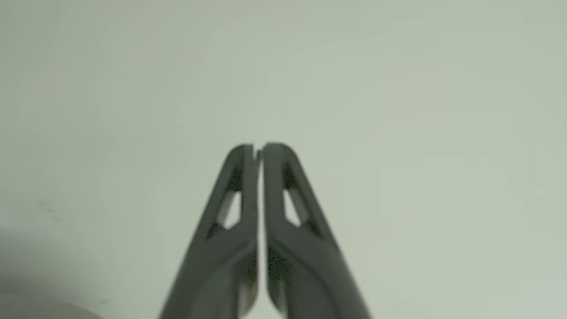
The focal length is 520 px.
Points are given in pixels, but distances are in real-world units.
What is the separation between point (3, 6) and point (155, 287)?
486 millimetres

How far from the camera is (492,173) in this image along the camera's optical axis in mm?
721

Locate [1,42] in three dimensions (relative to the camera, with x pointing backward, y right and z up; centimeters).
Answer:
(-57.6, -33.5, 13.9)

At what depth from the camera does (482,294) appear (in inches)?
33.94

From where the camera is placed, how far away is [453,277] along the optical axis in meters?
0.838

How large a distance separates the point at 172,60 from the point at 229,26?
81mm

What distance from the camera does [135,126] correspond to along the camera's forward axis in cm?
65.3

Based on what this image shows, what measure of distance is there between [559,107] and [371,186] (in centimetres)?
25.6

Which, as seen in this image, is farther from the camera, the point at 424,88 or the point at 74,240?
the point at 74,240

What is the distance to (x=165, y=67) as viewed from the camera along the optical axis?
606mm

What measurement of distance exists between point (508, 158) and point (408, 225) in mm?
167

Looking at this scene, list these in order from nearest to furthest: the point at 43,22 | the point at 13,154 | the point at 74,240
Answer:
the point at 43,22 < the point at 13,154 < the point at 74,240

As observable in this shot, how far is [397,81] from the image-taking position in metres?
0.633

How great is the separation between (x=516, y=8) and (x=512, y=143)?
0.189 meters

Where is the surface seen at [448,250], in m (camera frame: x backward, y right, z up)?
(-0.805, 0.247, -0.134)

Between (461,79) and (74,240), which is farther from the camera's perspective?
(74,240)

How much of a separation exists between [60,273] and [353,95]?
538mm

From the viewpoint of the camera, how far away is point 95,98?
626 mm

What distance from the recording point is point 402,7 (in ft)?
1.896

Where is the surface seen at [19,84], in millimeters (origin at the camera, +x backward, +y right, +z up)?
(-609, -328, 93)

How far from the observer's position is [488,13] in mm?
587

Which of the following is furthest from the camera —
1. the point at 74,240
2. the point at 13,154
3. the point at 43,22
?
the point at 74,240
